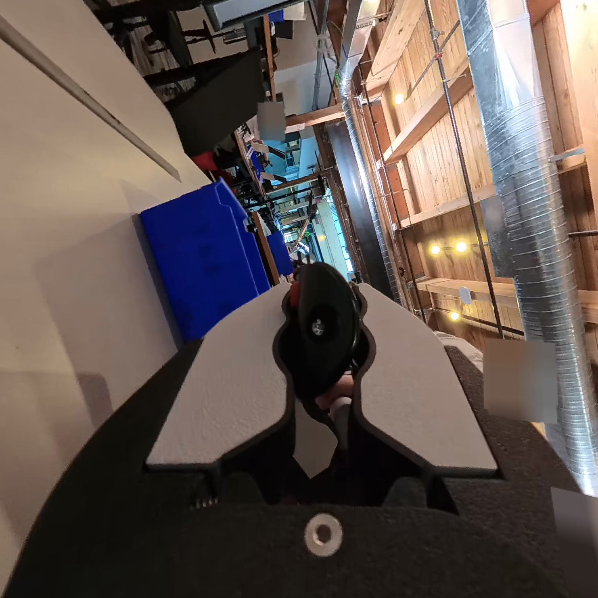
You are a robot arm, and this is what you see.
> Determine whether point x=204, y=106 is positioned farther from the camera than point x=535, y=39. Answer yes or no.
no
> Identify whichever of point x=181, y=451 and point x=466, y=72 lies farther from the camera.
point x=466, y=72
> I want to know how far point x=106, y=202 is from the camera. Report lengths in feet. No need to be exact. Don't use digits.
one foot
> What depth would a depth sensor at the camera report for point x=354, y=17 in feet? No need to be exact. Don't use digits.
fourteen feet
